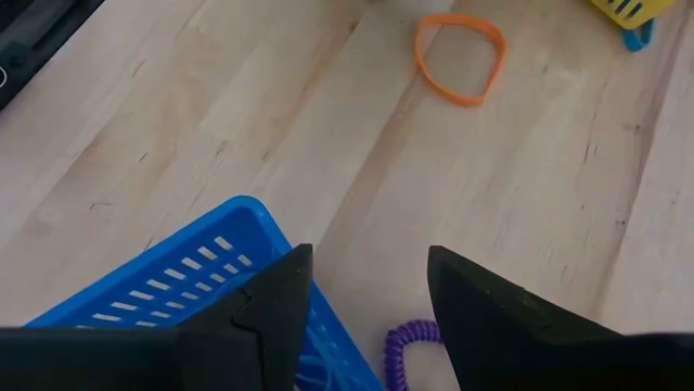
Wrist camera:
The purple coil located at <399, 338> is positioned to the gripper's right.
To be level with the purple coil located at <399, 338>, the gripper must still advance 3.5 centimeters.
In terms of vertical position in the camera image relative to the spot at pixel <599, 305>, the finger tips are further up.
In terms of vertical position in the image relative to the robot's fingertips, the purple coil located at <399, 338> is further down.
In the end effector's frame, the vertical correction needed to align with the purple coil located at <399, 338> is 6.4 centimeters down.
